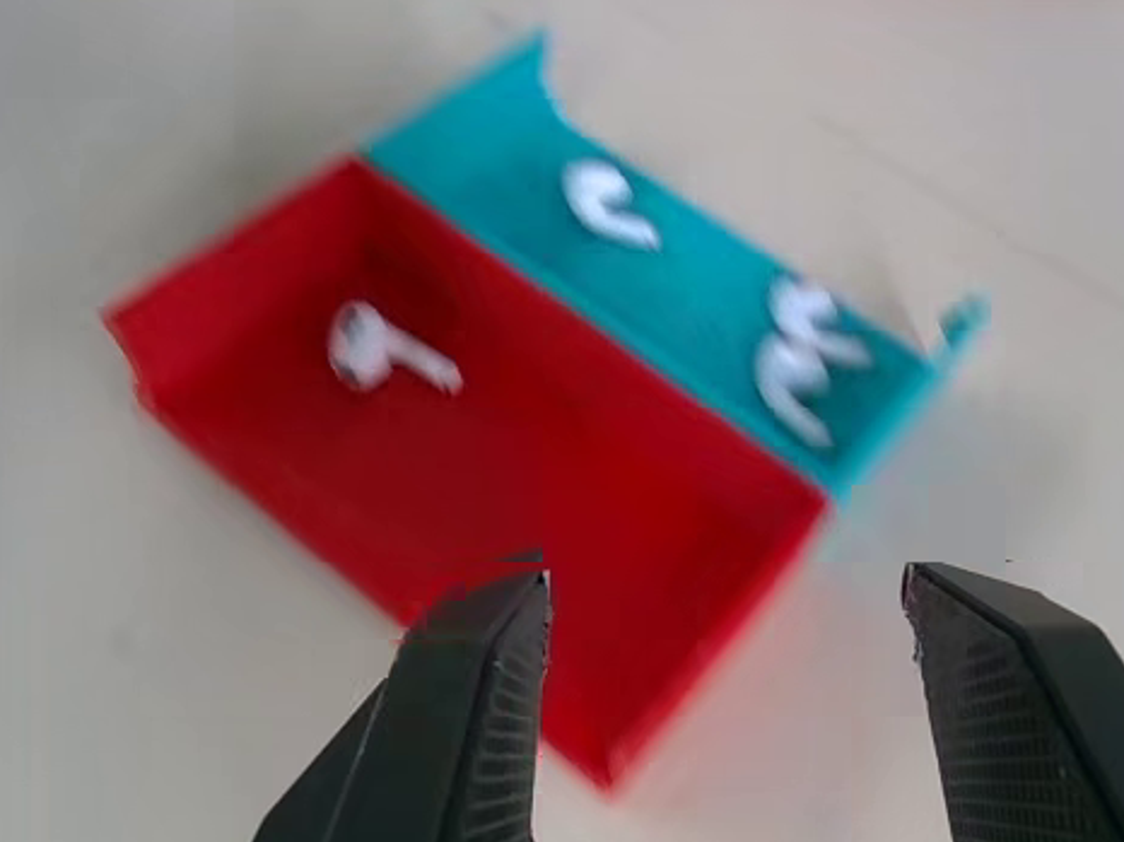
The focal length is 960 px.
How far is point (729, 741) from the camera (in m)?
0.207
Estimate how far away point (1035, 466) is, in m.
0.266
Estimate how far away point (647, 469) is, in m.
0.246
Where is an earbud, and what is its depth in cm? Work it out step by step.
Pixel: (367, 343)
Edges: (374, 387), (409, 335)
Span in the image = sqrt((409 - 374)**2 + (387 - 335)**2) = 63 px
True span ~ 1.6 cm
Distance from the camera = focal length * true span / span in the image = 960 * 1.6 / 63 = 24.4 cm
